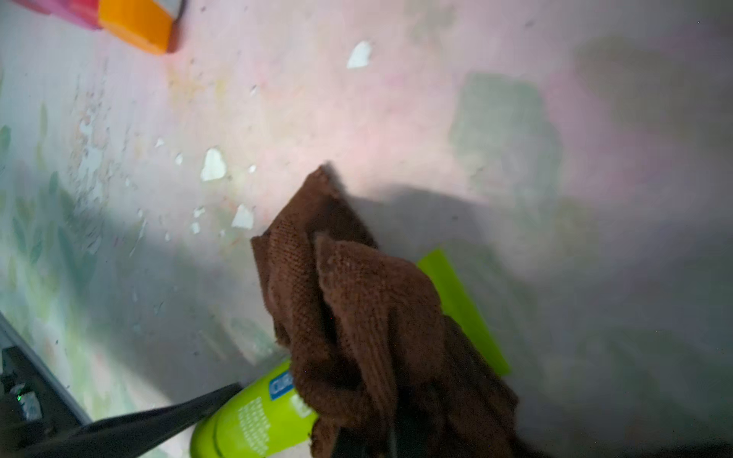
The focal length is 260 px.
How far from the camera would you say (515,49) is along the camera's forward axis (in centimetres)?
8.5

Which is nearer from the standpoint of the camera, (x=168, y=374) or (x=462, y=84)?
(x=462, y=84)

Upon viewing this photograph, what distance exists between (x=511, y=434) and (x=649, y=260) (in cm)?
6.7

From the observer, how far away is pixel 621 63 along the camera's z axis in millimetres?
75

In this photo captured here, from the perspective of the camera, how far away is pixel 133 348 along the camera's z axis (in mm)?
202

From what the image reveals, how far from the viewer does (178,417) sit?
4.99 inches

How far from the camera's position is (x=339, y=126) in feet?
0.375

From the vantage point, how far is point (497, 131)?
8.9 cm

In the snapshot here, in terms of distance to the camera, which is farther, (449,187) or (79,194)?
(79,194)

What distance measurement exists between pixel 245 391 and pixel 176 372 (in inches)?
3.70

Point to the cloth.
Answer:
(357, 302)

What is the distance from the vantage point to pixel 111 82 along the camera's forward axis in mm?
191

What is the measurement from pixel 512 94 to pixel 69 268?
0.374m

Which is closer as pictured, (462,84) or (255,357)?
(462,84)

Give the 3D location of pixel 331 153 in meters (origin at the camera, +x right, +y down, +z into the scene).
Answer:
(-0.016, -0.035, 0.117)

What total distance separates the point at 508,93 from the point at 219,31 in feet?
0.500

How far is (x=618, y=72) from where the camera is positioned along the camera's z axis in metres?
0.075

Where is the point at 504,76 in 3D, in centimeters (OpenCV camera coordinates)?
(4.6, -5.0, 8.7)
